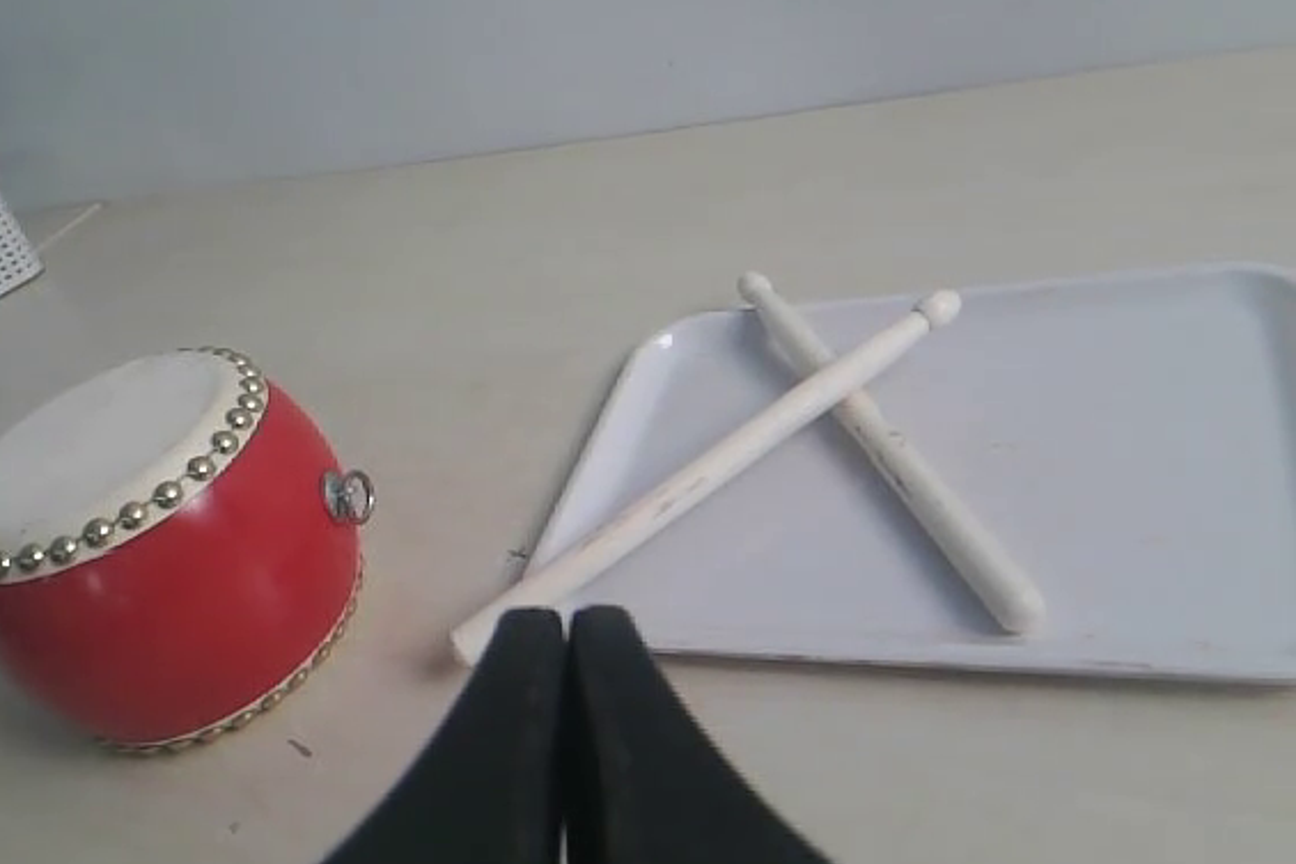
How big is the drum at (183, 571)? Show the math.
True size ≈ 14.6 cm
Opposite edges: (31, 414), (294, 685)
Apparent size = sqrt((294 - 31)^2 + (685 - 414)^2) = 378 px
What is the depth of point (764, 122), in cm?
69.9
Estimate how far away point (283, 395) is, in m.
0.430
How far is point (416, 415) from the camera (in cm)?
55.5
